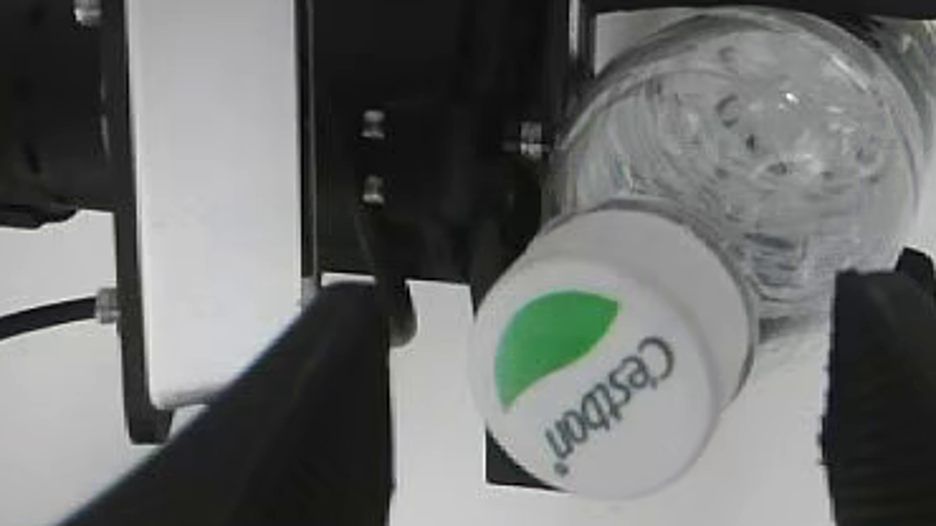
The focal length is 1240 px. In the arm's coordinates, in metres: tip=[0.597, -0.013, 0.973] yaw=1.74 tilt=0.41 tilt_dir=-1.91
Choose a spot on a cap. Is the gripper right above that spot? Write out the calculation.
Cap: pixel (610, 350)
Where the gripper would land: (666, 302)
Offset right in the image ≈ -0.006 m
Offset up in the image ≈ -0.006 m
Image right, in the arm's axes = (cos(yaw), sin(yaw)) = (cos(1.74), sin(1.74)) = (-0.168, 0.986)
Image up, in the arm's axes = (-sin(yaw), cos(yaw)) = (-0.986, -0.168)
Move = offset right · image right + offset up · image up = -0.006 · (-0.168, 0.986) + (-0.006) · (-0.986, -0.168) = (0.007, -0.005) m
Goal = tip + move = (0.597, -0.013) + (0.007, -0.005) = (0.604, -0.018) m
Length of the move = √(0.007² + (-0.005)²) = 0.009 m
Lined up (within 0.02 m)? 0.009 < 0.02, so yes
